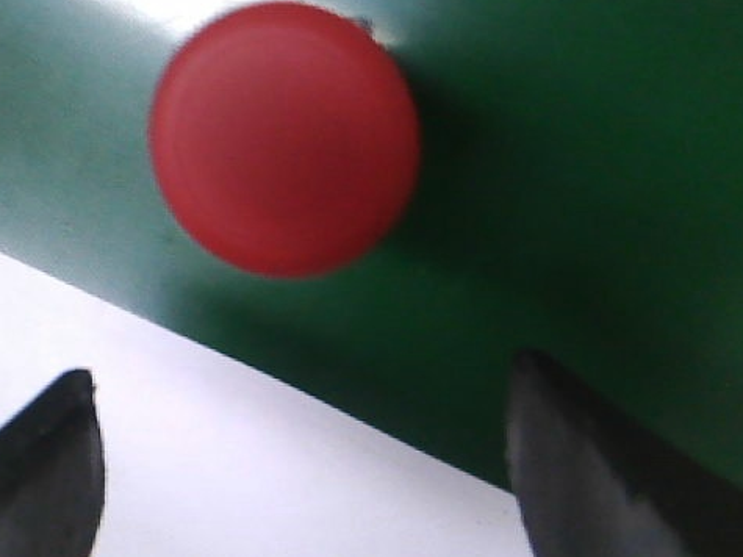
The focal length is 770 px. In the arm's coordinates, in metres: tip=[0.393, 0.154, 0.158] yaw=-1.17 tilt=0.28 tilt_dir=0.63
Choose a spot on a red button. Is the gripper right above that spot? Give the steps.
Red button: at (285, 125)
Where the gripper would land: (331, 315)
Gap right in the picture ≈ -0.003 m
Gap up in the picture ≈ 0.045 m
Picture right, in the arm's axes = (cos(yaw), sin(yaw)) = (cos(-1.17), sin(-1.17)) = (0.390, -0.921)
Picture up, in the arm's axes = (-sin(yaw), cos(yaw)) = (0.921, 0.390)
Move = gap right × picture right + gap up × picture up = -0.003 × (0.390, -0.921) + 0.045 × (0.921, 0.390) = (0.040, 0.020) m
Target = tip + move = (0.393, 0.154) + (0.040, 0.020) = (0.433, 0.174) m
Length of the move = √(0.040² + 0.020²) = 0.045 m
Lined up (within 0.02 m)? 0.045 ≥ 0.02, so no
